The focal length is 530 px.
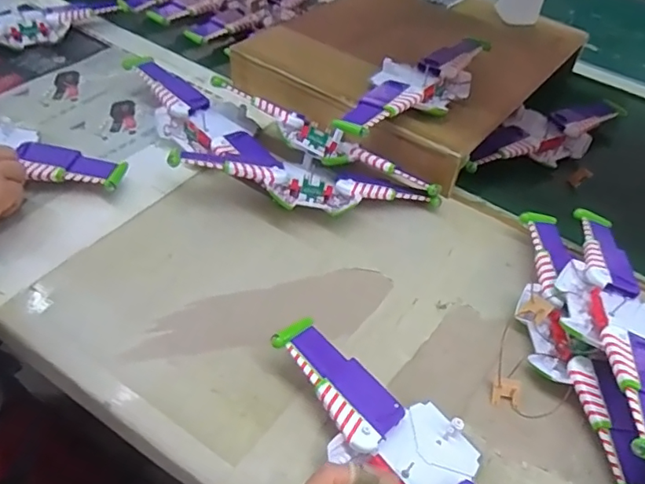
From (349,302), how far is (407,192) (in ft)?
0.53

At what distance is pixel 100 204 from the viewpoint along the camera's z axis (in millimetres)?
586

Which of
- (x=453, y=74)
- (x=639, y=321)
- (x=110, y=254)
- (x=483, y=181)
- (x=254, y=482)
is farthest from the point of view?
(x=483, y=181)

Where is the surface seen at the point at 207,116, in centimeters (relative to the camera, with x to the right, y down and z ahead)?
(-13.8, -15.0, 66.8)

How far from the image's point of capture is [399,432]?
40.6 cm

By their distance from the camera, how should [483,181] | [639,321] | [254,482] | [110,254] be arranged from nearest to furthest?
[254,482], [639,321], [110,254], [483,181]

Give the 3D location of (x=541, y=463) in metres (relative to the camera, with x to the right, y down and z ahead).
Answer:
(0.179, 0.180, 0.412)

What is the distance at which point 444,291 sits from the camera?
53.2cm

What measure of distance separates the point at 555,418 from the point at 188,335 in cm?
32.8

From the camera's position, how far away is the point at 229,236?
1.841 ft

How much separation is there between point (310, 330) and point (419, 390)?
10.9 centimetres

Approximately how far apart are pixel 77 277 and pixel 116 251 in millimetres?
46

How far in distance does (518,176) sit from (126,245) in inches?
19.71

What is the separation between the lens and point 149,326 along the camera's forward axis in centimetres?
48.0

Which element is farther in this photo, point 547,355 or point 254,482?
point 547,355

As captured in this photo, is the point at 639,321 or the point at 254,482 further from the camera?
the point at 639,321

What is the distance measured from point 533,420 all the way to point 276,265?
0.910 feet

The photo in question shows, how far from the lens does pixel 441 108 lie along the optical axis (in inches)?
24.47

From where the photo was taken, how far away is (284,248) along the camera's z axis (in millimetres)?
553

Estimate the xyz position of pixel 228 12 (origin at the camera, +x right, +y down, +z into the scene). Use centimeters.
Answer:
(-14.6, -35.7, 87.5)

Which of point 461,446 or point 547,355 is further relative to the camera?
point 547,355

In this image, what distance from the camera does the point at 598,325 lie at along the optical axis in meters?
0.45

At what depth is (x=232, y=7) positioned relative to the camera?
35.88 inches
